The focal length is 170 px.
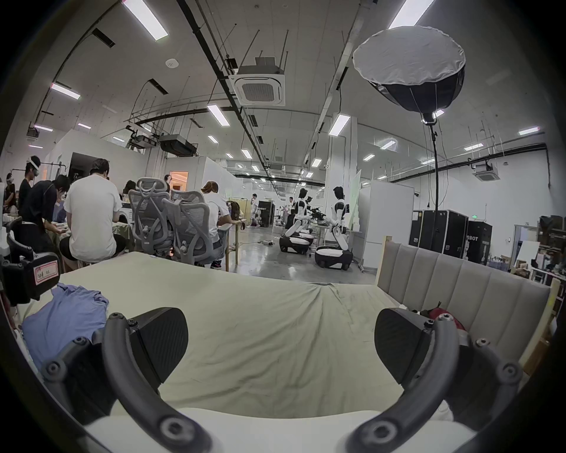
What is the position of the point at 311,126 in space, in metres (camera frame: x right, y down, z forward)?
(1.161, -4.130, 6.031)

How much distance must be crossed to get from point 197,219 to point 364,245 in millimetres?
2876

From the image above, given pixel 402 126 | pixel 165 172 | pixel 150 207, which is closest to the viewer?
pixel 150 207

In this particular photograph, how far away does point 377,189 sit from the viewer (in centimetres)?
281.2

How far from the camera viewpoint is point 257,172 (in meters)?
7.996

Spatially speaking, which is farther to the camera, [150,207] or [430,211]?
[430,211]

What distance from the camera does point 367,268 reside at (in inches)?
116.03

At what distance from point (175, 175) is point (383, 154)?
9383 mm

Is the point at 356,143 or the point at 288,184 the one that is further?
the point at 288,184

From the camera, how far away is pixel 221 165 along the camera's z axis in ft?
25.383

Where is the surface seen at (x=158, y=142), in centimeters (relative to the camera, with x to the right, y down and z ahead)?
(-503.2, -343.3, 499.5)

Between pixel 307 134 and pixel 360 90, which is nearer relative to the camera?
pixel 360 90

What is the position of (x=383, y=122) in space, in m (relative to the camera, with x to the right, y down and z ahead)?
(3.823, -3.977, 4.824)

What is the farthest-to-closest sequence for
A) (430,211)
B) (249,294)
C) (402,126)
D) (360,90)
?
(402,126)
(360,90)
(430,211)
(249,294)

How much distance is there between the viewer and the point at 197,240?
54.98 inches

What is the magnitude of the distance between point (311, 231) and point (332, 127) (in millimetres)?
3004

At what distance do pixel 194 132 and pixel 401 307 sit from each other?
8.514m

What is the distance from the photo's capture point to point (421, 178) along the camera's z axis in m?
5.701

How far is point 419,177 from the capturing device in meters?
5.901

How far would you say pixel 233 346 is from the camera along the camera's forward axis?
17.47 inches

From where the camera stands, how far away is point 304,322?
0.638 meters

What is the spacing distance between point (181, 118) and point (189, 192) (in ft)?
23.578

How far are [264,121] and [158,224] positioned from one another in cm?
653.6
